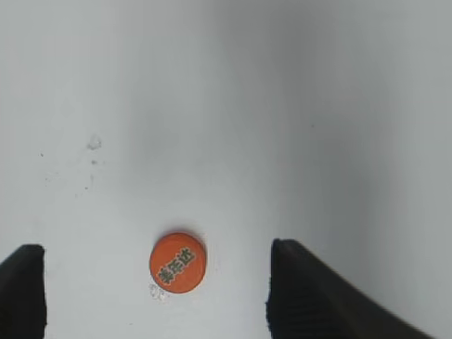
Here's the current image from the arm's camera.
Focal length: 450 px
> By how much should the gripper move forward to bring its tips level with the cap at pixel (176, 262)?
9 centimeters
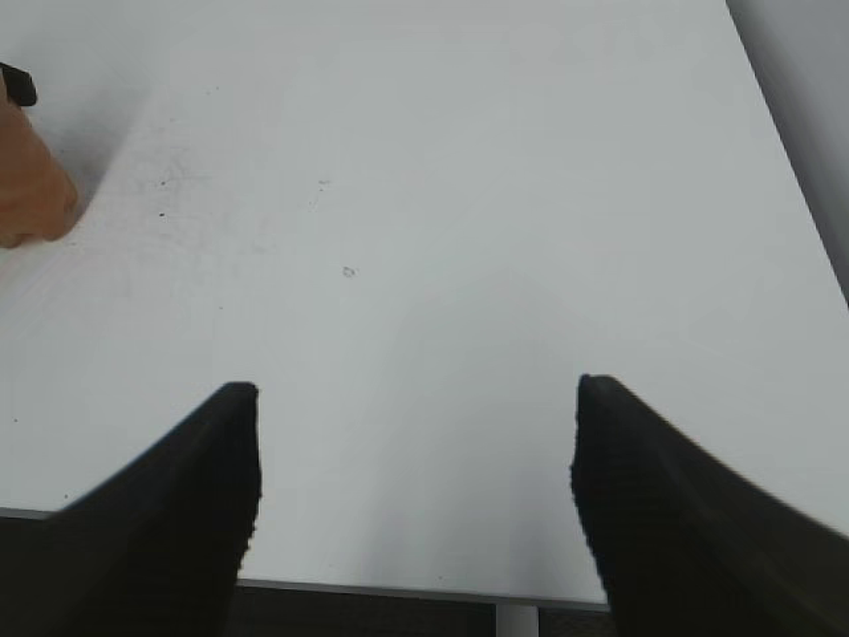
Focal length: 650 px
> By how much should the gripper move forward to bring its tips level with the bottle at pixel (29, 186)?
28 centimeters
